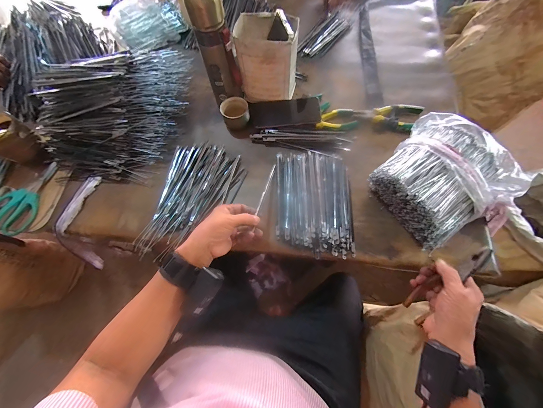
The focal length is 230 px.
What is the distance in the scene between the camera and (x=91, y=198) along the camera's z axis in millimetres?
501

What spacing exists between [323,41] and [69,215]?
0.76m

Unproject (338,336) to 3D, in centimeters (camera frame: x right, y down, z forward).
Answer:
(14.8, 29.1, 51.4)

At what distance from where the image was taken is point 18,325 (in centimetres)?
97.1

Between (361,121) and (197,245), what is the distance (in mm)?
450

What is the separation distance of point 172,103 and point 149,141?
10.8 centimetres

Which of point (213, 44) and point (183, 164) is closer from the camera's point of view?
point (213, 44)

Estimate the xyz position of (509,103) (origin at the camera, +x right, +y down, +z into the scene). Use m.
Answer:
(0.830, -0.350, 0.819)

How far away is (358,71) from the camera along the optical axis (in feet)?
2.04

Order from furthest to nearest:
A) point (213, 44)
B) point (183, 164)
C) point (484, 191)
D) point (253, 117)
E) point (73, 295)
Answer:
point (73, 295)
point (253, 117)
point (183, 164)
point (213, 44)
point (484, 191)

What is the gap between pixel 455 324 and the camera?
31.1 cm

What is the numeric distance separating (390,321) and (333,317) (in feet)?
0.48

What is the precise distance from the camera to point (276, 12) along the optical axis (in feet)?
1.54

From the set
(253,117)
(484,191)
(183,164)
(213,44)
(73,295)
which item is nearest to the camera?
(484,191)

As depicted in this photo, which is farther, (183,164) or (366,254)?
(183,164)

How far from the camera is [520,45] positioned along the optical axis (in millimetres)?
715

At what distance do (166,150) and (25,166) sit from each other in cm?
30.9

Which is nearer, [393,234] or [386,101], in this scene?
[393,234]

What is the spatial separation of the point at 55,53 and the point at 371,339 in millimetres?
1113

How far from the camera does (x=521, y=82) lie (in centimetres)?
74.4

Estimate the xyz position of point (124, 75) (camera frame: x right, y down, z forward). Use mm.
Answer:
(-300, -263, 478)

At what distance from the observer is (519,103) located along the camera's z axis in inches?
31.28

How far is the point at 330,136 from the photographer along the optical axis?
53.6cm
